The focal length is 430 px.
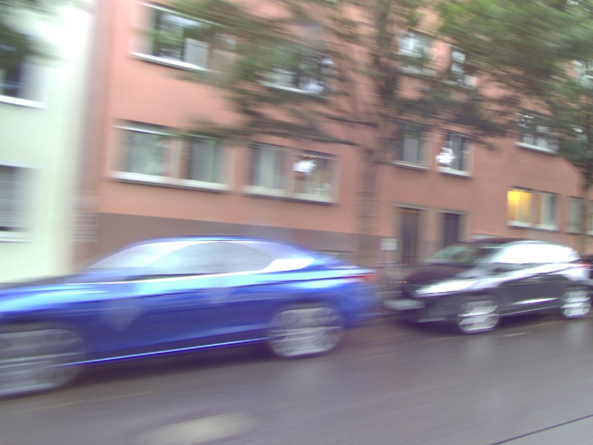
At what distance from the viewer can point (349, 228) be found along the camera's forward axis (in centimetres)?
1275

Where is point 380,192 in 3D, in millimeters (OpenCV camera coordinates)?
(2650, -917, 13126)

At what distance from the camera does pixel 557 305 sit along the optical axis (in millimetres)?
7227

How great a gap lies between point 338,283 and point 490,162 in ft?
38.5

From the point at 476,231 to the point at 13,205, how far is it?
13.2 meters

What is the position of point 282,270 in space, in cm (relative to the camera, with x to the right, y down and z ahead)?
(-16, 56, 517)

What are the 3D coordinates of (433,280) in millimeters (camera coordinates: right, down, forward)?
(2101, 847, 6353)

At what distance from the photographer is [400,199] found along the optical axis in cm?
1330

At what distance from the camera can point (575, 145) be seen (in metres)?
10.9

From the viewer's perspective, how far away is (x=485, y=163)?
14648 millimetres

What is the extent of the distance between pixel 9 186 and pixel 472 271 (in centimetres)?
970

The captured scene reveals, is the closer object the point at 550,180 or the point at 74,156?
the point at 74,156

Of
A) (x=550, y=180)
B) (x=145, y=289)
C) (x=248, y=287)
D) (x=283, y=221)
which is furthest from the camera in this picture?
(x=550, y=180)

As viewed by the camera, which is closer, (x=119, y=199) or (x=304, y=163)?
(x=119, y=199)

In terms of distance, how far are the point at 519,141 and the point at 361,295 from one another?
13.0 m

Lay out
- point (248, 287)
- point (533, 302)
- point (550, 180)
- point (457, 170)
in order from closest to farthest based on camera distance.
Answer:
point (248, 287) < point (533, 302) < point (457, 170) < point (550, 180)

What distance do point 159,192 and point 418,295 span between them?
280 inches

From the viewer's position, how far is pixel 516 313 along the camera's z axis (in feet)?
24.6

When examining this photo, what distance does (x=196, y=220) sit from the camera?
11.2 metres

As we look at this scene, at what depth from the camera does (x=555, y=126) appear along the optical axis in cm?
1043

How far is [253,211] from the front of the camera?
11.7 m

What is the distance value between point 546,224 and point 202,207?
13.0 metres

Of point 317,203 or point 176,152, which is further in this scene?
point 317,203
